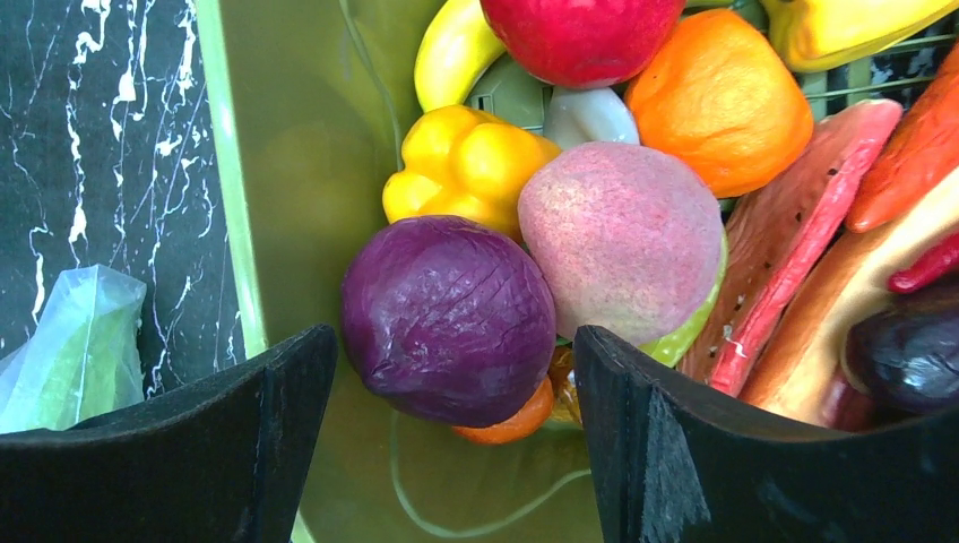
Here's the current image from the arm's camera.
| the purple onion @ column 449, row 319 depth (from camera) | 14 centimeters |
